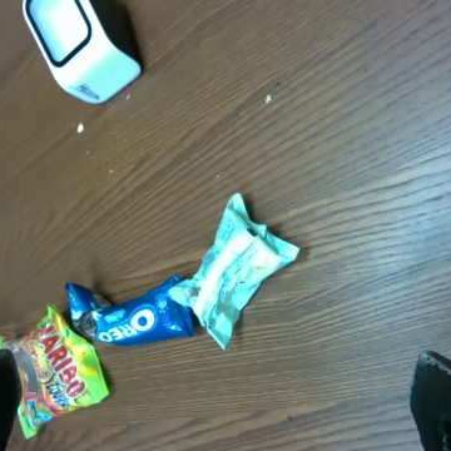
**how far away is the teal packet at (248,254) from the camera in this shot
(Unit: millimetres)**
339 millimetres

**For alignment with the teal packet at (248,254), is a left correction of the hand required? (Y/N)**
N

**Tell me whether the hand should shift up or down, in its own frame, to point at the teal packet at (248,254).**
down

